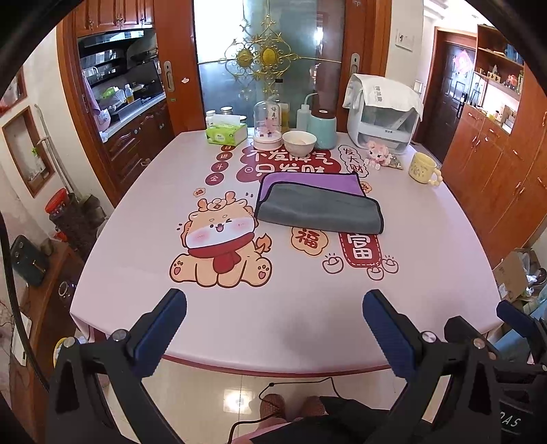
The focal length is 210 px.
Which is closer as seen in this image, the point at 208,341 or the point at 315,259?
the point at 208,341

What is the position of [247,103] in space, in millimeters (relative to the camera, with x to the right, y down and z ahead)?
(-109, -571, 813)

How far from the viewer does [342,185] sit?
568 millimetres

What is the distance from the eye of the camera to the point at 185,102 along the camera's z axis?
30.86 inches

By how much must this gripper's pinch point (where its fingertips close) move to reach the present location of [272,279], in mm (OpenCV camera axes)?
(1, 55, 258)

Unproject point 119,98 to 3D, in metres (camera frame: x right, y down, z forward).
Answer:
(-1.268, -1.110, 1.130)

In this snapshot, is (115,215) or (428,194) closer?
(115,215)

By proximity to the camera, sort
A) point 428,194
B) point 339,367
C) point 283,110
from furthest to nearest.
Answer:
point 283,110 > point 428,194 > point 339,367

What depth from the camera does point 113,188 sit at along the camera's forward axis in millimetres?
1166

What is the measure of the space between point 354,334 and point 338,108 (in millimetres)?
870

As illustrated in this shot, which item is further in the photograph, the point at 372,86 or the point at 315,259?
the point at 372,86

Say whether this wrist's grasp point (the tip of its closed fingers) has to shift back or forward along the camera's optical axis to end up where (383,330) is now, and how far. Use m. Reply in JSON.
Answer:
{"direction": "back", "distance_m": 0.048}

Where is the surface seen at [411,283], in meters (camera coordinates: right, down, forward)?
(0.299, 0.112, 0.368)

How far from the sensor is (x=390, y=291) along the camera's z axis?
361 mm

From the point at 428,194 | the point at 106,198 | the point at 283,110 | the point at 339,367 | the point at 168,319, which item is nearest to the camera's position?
the point at 168,319

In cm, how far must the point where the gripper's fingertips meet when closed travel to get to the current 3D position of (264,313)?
24.1

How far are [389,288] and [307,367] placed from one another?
0.22 m

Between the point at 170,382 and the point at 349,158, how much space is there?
4.338 feet

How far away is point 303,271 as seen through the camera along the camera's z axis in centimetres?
40.0

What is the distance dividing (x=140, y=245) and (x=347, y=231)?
1.611ft

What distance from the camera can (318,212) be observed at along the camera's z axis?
1.562 feet

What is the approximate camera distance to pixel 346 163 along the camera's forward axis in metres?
0.66

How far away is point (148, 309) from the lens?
338mm

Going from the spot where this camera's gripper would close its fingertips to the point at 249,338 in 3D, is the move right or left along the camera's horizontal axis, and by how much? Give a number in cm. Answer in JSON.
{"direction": "left", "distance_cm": 3.7}

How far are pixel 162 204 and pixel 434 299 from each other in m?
0.72

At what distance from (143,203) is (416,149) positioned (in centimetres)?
348.2

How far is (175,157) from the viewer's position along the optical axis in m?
0.70
